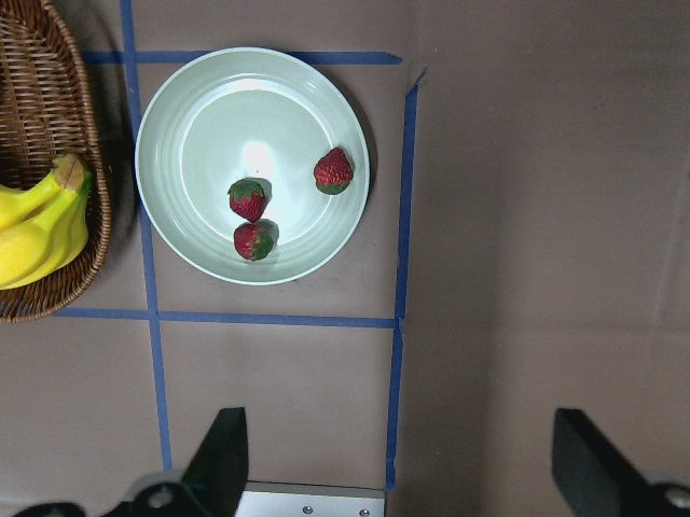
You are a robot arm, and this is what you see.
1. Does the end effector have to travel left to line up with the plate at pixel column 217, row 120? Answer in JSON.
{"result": true}
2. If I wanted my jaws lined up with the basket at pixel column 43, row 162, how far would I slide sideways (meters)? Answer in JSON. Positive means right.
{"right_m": -0.286}
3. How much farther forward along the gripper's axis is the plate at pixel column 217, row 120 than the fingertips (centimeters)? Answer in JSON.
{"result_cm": 28.9}
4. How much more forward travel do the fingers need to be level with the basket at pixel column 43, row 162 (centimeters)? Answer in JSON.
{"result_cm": 29.7}
